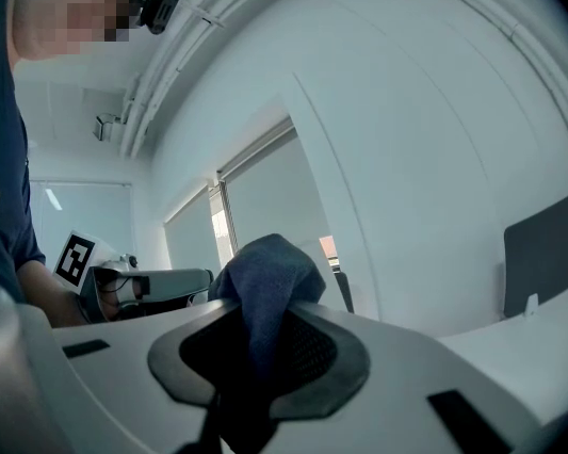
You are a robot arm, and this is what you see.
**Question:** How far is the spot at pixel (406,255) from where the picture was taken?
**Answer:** The depth is 0.431 m.

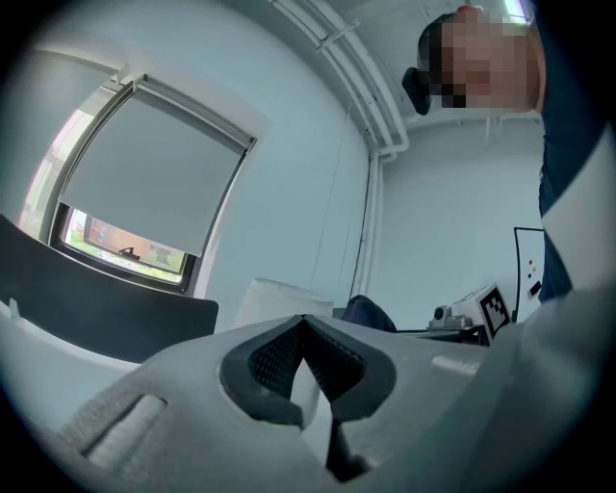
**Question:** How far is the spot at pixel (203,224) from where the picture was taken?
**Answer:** The depth is 0.546 m.

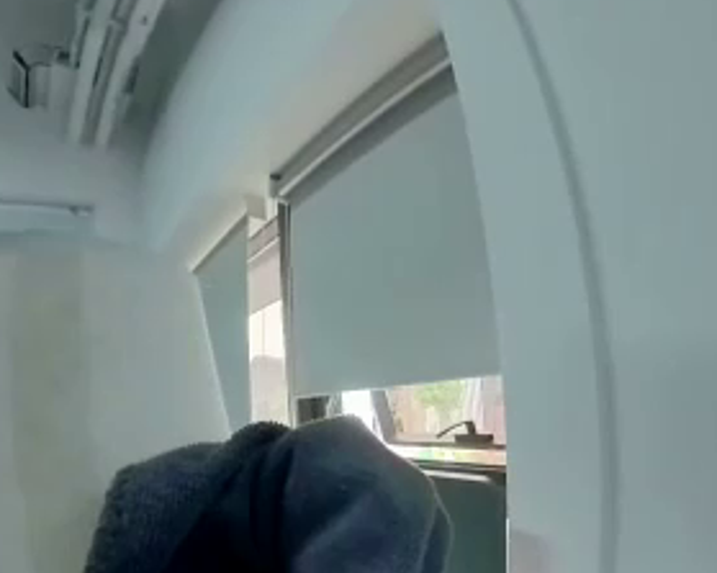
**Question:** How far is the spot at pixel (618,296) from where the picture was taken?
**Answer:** The depth is 0.313 m.

